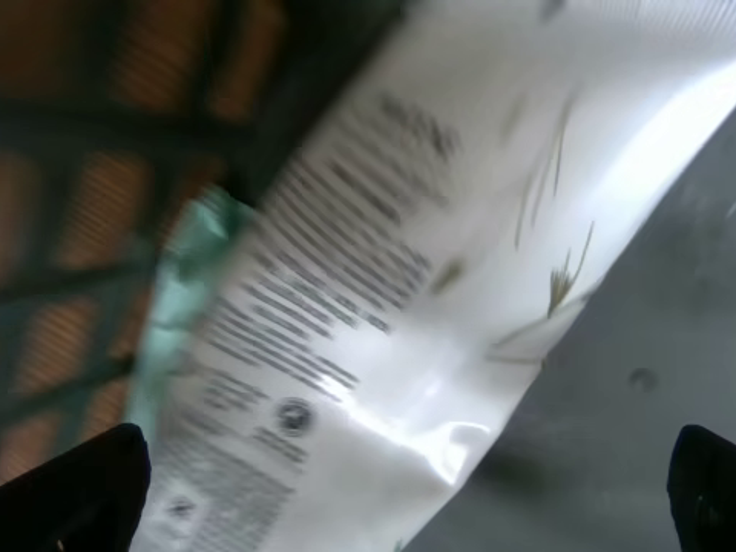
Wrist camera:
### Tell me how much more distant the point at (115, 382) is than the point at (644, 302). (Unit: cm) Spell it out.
Three centimetres

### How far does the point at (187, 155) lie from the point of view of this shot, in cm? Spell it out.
Twelve centimetres

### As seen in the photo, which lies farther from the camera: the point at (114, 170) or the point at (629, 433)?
The point at (629, 433)

